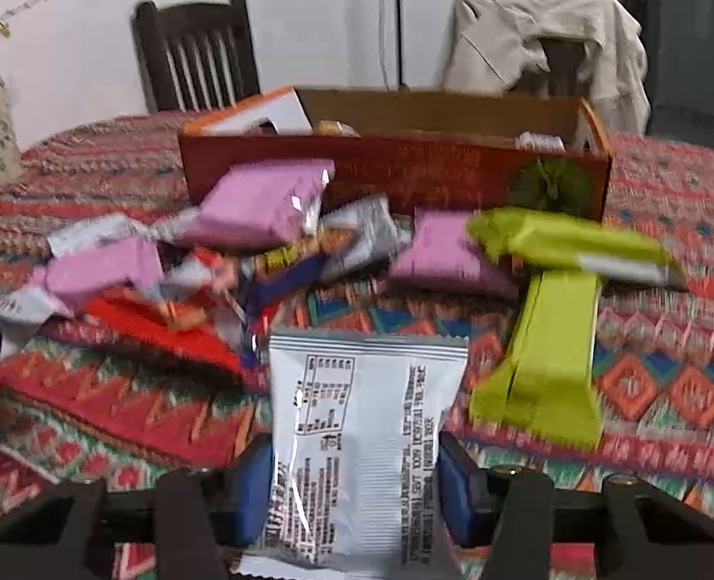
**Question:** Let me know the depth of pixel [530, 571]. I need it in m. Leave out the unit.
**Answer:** 0.061

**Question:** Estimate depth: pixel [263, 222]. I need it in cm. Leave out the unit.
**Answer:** 28.7

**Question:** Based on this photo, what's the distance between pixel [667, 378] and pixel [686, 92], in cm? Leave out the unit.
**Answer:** 234.5

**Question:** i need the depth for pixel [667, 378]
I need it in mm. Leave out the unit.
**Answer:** 224

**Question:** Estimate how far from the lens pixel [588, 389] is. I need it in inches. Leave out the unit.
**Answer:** 7.9

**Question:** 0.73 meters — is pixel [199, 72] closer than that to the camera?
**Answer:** No

